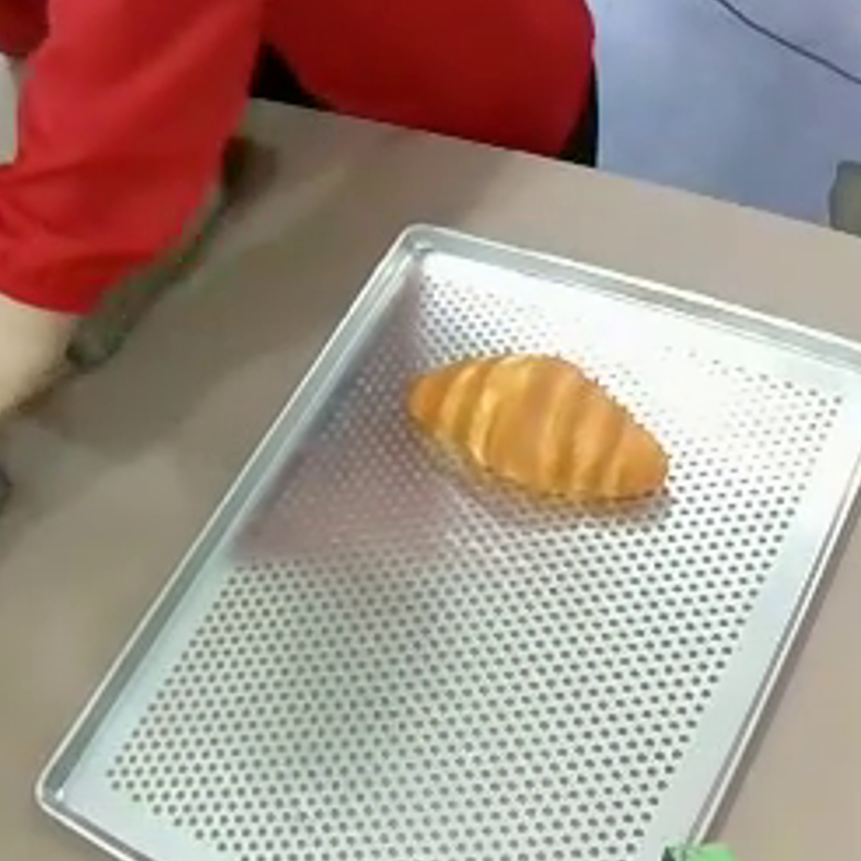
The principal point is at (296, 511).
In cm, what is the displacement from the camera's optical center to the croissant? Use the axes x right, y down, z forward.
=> (11.9, -4.2, 61.8)
